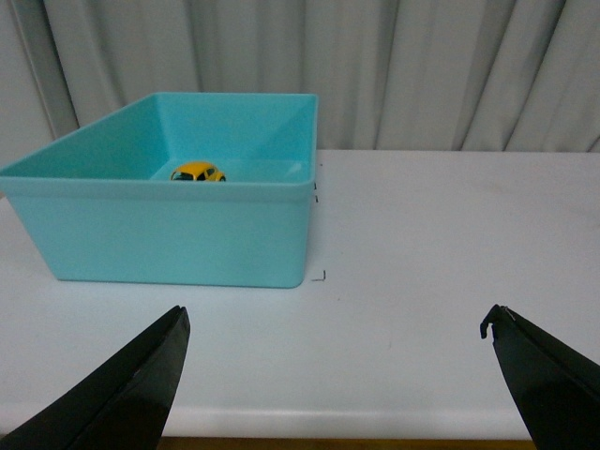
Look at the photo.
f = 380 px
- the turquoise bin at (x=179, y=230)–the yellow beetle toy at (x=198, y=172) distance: 20.3 centimeters
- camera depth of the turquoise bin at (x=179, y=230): 30.2 centimeters
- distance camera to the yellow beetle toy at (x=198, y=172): 48.7 centimeters
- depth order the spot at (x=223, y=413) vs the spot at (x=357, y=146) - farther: The spot at (x=357, y=146)
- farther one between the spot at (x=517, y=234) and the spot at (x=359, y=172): The spot at (x=359, y=172)
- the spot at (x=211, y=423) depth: 24.1 centimeters
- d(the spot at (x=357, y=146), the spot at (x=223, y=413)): 50.8 centimeters
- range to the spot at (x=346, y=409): 24.4 centimeters
